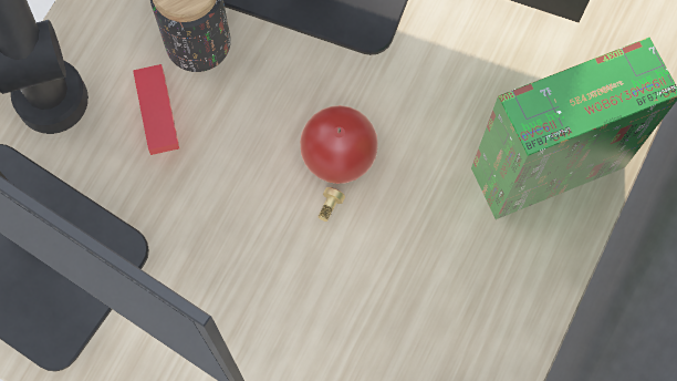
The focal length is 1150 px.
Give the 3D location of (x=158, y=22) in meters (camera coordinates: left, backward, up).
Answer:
(0.185, -1.169, 0.172)

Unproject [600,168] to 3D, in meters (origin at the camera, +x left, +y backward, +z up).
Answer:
(-0.269, -1.187, 0.022)

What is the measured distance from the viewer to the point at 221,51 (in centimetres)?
123.9

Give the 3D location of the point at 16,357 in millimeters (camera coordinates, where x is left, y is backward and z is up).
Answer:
(330, -1168, -170)

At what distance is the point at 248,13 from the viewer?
1.278 meters

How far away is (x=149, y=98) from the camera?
1.234 m

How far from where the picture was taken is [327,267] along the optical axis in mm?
1198

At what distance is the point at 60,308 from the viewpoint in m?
1.173

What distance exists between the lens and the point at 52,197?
3.963 feet

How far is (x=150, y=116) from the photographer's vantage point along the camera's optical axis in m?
1.227

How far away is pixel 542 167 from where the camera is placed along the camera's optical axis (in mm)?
1080

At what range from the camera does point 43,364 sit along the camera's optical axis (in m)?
1.156
